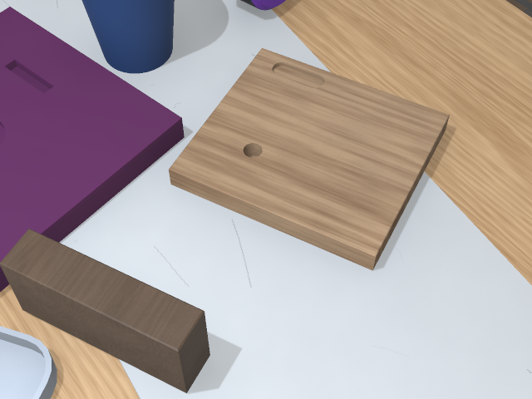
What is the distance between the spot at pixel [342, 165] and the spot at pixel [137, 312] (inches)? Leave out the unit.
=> 6.8
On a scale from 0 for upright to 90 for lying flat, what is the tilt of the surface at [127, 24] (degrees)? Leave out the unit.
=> 7
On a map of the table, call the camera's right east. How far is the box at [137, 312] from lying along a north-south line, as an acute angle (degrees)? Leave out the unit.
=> 62
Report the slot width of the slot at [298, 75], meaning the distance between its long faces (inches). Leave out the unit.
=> 0.6
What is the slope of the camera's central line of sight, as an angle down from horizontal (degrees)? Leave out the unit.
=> 53
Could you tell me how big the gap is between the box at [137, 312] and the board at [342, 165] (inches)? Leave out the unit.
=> 3.7
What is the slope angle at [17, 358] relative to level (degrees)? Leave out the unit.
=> 0
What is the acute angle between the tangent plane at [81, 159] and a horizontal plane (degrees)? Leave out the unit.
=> 0
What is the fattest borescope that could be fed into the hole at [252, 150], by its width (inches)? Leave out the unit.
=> 0.5
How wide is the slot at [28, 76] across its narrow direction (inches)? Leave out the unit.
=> 0.4
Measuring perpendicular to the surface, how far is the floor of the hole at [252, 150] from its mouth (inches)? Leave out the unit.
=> 0.5
